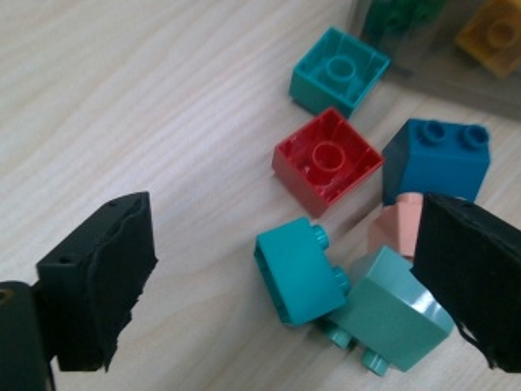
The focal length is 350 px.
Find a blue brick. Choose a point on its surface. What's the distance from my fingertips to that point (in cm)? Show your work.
Where the fingertips would meet: pixel (285, 219), depth ≈ 11.4 cm
Blue brick: pixel (337, 70), depth ≈ 16.2 cm
Forward = object depth - fingertip depth = 16.2 - 11.4 = 4.8 cm
Right of the fingertips ≈ 2.8 cm
Down from the fingertips ≈ -6.5 cm
Total distance = √(forward² + right² + down²) = √(4.8² + 2.8² + (-6.5)²) = 8.6 cm
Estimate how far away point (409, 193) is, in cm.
14.2
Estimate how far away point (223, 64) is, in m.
0.18
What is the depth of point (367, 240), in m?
0.15
